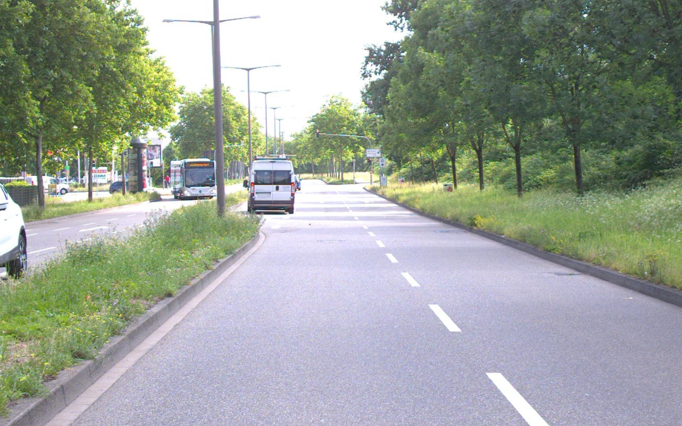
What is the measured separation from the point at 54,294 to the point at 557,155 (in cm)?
5753

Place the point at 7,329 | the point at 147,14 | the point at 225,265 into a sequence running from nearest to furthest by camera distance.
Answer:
the point at 7,329, the point at 225,265, the point at 147,14

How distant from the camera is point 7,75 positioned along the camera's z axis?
2267 inches

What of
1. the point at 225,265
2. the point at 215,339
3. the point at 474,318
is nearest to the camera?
the point at 215,339

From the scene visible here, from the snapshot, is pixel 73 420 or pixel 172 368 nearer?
pixel 73 420

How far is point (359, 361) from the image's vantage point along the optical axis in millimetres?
11499

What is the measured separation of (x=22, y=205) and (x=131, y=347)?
32.0 ft

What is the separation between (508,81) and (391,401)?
36.9 meters

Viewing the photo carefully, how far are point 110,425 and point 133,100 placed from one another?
67.1 metres

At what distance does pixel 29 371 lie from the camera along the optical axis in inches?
347

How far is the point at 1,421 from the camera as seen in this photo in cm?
761

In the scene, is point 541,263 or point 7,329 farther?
point 541,263

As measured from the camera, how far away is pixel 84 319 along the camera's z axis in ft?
40.5

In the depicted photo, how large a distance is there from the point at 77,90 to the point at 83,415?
6245 cm

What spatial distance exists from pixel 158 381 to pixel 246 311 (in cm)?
554

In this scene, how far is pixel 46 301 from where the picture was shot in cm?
1359

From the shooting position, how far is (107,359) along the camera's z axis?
1061 cm

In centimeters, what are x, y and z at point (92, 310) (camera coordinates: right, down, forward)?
(-235, 92, 1294)

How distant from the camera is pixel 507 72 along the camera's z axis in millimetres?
45389

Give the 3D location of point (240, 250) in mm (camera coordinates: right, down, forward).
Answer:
(-1858, 679, 25208)

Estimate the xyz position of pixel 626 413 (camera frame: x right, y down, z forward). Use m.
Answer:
(1.89, 1.32, 9.08)

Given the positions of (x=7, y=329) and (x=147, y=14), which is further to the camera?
(x=147, y=14)

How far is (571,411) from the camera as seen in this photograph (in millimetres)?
9200
